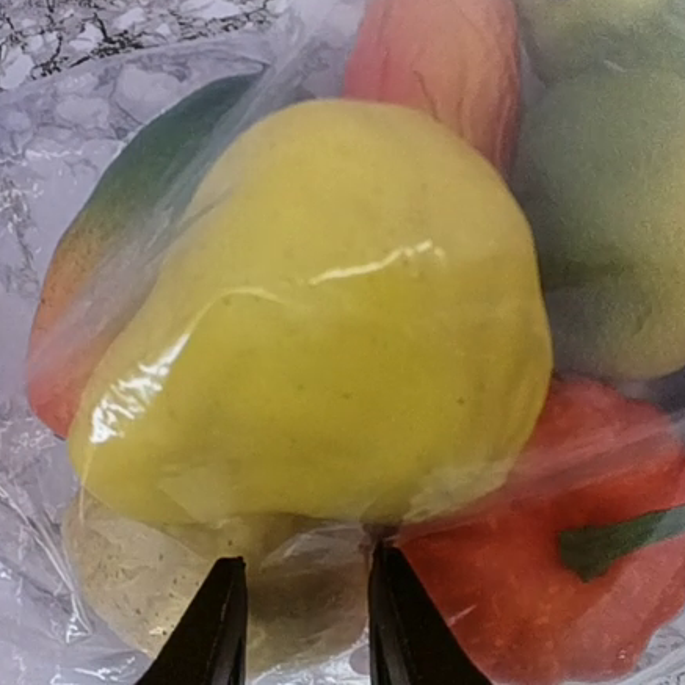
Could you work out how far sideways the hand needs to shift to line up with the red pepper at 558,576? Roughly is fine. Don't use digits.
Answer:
Right five centimetres
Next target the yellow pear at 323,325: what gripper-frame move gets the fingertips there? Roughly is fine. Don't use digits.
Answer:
Right zero centimetres / up five centimetres / forward zero centimetres
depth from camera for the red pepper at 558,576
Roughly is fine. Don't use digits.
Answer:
Nine centimetres
